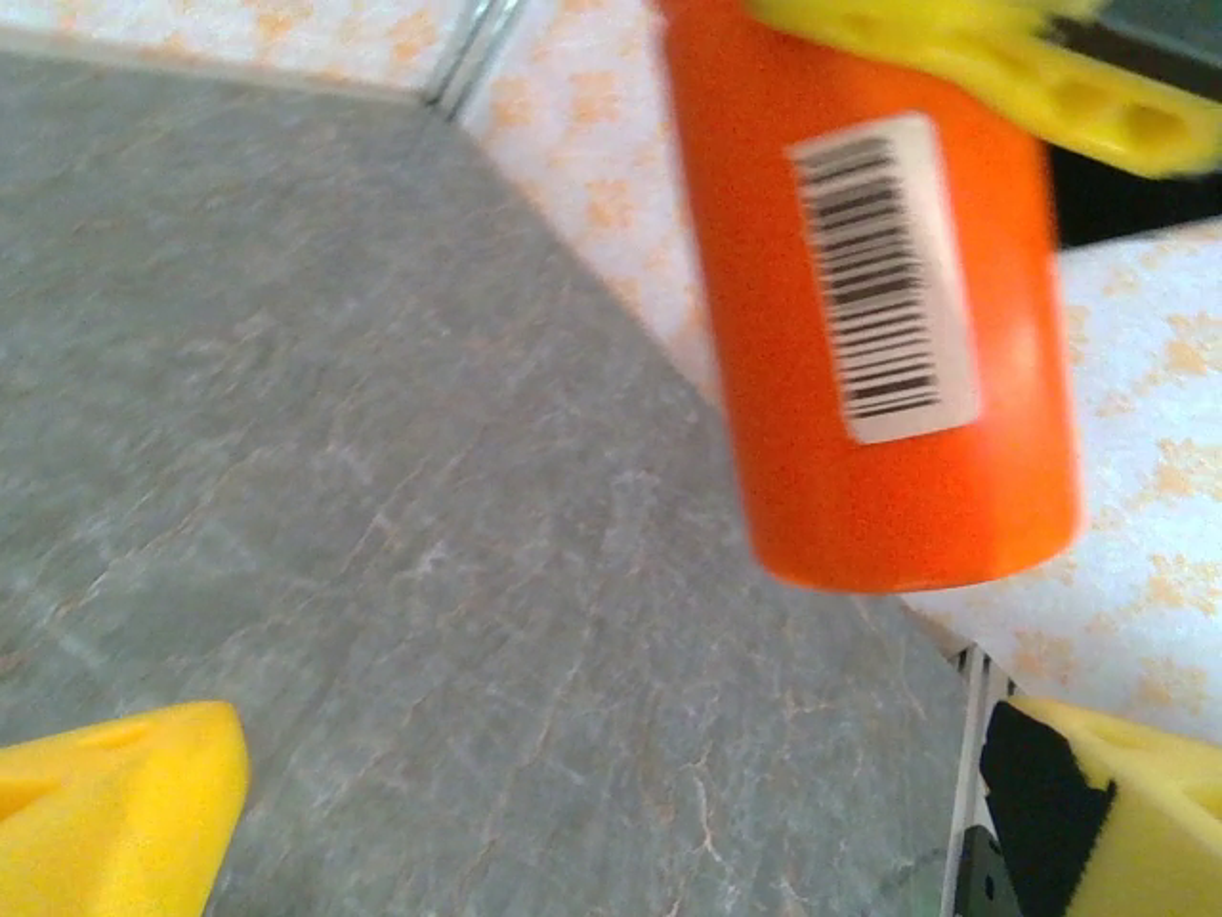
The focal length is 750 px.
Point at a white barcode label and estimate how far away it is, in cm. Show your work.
Position in the image: (871, 186)
Edges: (859, 126), (921, 433)
Size in pixels = √((921 − 859)² + (433 − 126)²) = 313 px
True size ≈ 3.9 cm
Depth = focal length × true size ÷ size in pixels = 750 × 3.9 ÷ 313 = 9.3 cm
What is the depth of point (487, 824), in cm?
29.9
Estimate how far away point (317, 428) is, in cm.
37.5
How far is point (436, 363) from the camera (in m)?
0.465
